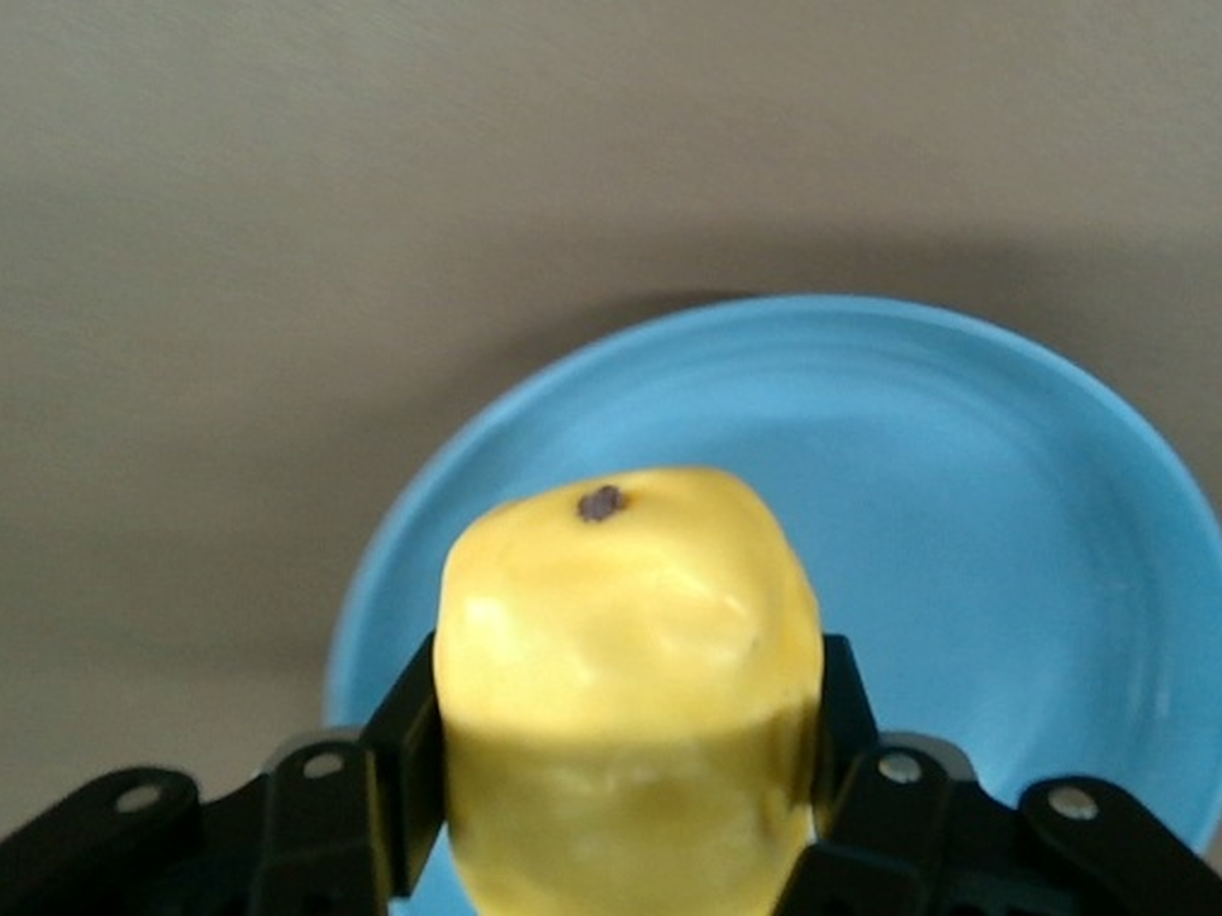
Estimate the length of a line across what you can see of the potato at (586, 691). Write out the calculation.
Actual span ~ 5.4 cm
Endpoints: (437, 691), (820, 691)
Span in pixels = 820 - 437 = 383 px
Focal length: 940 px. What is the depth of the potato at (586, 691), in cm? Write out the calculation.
Depth = focal length * actual span / span in pixels = 940 * 5.4 / 383 = 13.3 cm
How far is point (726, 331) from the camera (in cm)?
19.0
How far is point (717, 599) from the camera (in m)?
0.12
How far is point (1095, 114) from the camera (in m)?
0.20
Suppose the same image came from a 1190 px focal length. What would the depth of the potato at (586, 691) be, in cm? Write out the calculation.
Depth = focal length * actual span / span in pixels = 1190 * 5.4 / 383 = 16.8 cm
